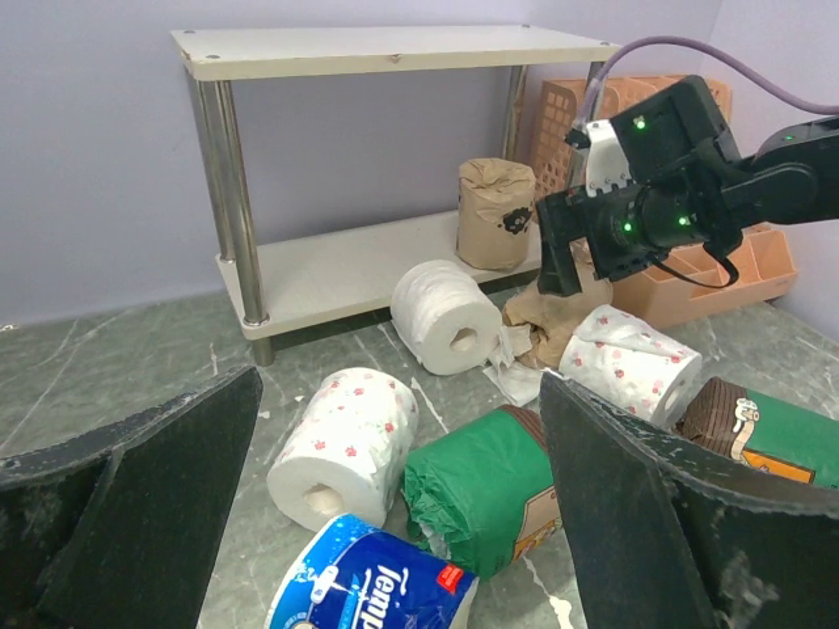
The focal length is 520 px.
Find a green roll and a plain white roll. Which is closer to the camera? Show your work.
Green roll: pixel (479, 492), depth ~ 39.2 cm
Plain white roll: pixel (447, 321), depth ~ 58.7 cm
Comparison: 39.2 < 58.7
Closer: green roll
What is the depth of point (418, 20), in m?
0.697
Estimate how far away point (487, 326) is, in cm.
61.8
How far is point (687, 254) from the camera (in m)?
0.753
